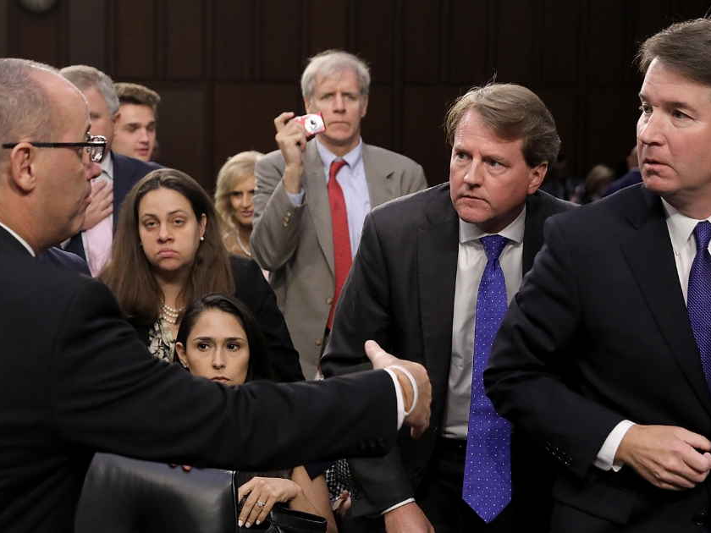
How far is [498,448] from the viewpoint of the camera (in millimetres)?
2104

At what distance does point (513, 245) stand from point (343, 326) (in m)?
0.41

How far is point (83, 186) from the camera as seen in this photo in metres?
1.62

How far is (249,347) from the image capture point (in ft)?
9.17

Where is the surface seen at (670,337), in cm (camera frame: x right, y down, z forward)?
(54, 12, 175)

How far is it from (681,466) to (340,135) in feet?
8.14

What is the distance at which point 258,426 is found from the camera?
4.99 ft

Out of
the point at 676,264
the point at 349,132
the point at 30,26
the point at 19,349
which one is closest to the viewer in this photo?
the point at 19,349

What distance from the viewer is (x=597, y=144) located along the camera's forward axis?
9313 millimetres

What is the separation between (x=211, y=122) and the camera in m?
8.91

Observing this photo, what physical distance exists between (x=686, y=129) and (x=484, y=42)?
7457 mm

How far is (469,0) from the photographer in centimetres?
896

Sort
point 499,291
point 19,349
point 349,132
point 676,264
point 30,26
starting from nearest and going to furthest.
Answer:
point 19,349 < point 676,264 < point 499,291 < point 349,132 < point 30,26

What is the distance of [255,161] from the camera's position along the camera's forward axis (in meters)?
4.64

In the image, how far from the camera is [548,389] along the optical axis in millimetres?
1817

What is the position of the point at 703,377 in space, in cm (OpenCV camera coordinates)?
(60, 19, 175)

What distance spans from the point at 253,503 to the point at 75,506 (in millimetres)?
977

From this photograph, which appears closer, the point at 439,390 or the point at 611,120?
the point at 439,390

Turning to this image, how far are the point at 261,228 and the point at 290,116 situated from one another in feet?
1.48

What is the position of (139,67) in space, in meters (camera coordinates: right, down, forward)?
(-1.85, -1.70, 8.76)

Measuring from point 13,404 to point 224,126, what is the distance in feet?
25.1

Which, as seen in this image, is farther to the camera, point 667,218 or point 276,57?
point 276,57
